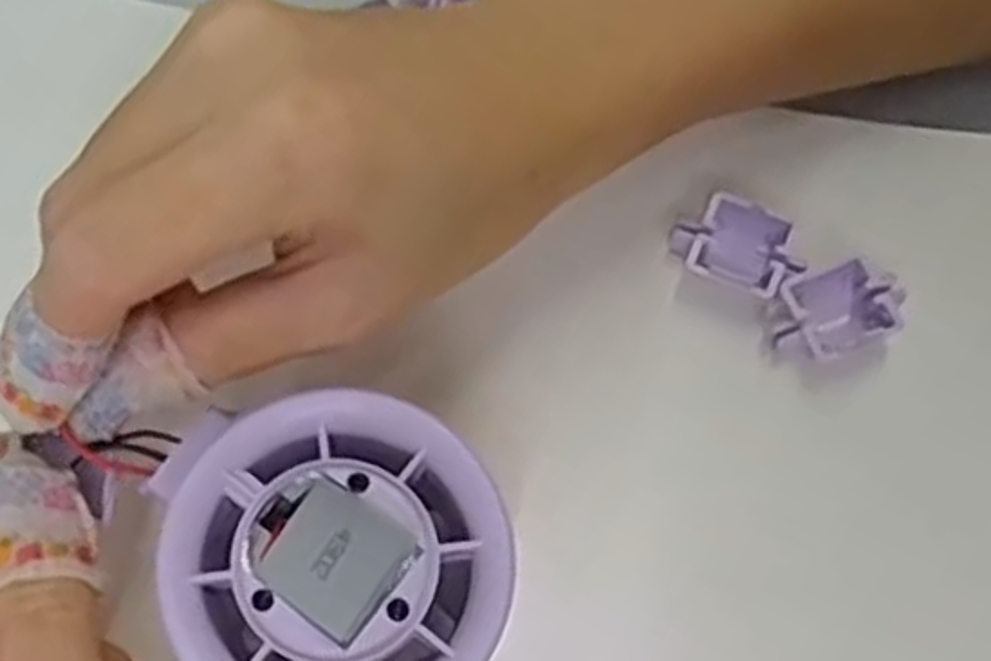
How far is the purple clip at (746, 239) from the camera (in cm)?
25.0
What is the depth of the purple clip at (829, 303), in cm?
24.3
